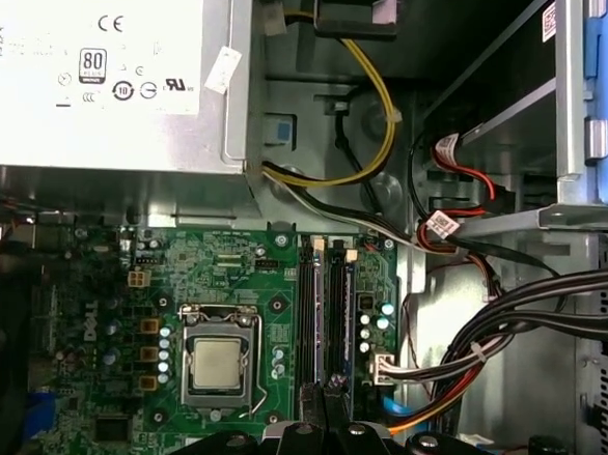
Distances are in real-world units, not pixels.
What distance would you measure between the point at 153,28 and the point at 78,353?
21.8 cm

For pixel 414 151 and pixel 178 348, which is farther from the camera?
pixel 414 151

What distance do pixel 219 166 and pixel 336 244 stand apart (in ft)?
0.455

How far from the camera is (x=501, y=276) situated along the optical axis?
239 millimetres

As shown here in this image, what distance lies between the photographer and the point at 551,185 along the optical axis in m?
0.297

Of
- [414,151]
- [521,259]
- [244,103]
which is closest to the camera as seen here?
[244,103]

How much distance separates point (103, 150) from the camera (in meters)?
0.133

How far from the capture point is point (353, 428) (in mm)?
113

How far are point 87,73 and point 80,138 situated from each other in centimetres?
2.2

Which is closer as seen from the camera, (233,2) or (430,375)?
(233,2)

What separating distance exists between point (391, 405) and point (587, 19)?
208 millimetres

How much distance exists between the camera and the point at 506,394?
0.297 m

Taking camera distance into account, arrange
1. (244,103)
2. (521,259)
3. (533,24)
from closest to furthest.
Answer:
(244,103)
(533,24)
(521,259)

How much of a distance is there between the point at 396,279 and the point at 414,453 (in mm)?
188

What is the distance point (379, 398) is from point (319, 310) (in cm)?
6.7

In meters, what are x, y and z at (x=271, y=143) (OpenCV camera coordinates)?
(-0.023, -0.059, 0.292)

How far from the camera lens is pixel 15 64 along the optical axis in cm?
13.3

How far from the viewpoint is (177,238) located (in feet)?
0.896

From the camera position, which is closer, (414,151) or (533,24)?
(533,24)

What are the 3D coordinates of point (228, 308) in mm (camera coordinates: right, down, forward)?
(-50, 54, 270)

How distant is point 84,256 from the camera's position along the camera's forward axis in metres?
0.268

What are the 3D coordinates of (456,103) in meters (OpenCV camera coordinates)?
(0.088, -0.072, 0.240)

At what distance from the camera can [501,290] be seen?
0.245 m
